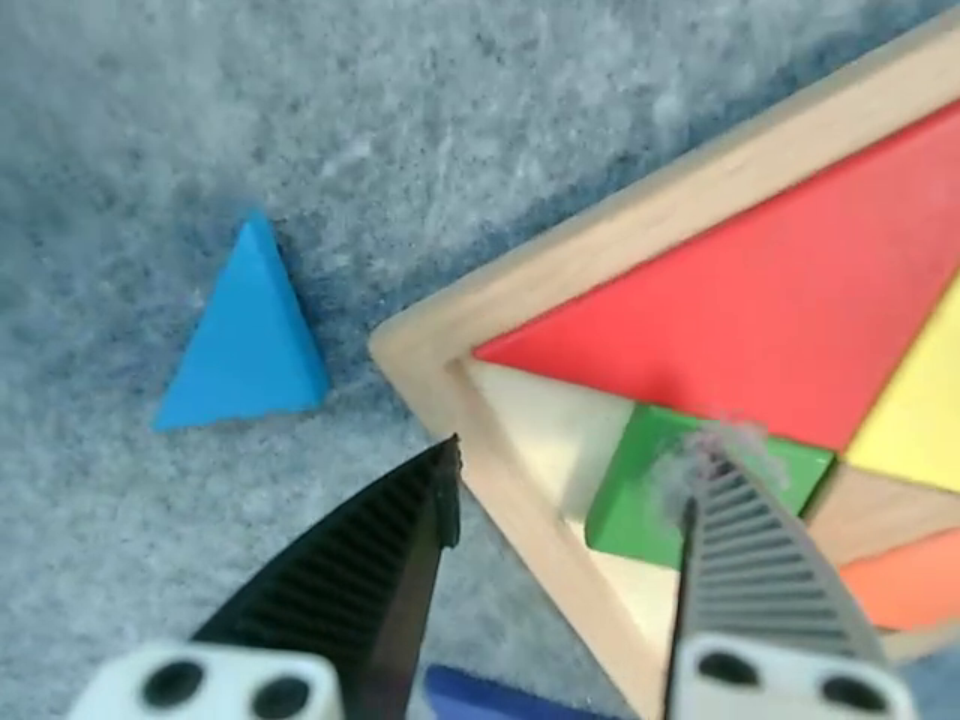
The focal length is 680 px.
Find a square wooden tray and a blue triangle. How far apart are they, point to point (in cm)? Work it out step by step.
Square wooden tray: pixel (534, 494), depth ≈ 13.7 cm
Blue triangle: pixel (251, 363), depth ≈ 11.9 cm
Gap in the image plane ≈ 5.8 cm
Depth gap = 13.7 - 11.9 = 1.8 cm
Total distance = √(gap in the image plane² + depth gap²) = √(5.8² + 1.8²) = 6.1 cm
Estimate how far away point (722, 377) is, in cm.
11.6
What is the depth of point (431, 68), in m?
0.103
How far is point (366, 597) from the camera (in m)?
0.093
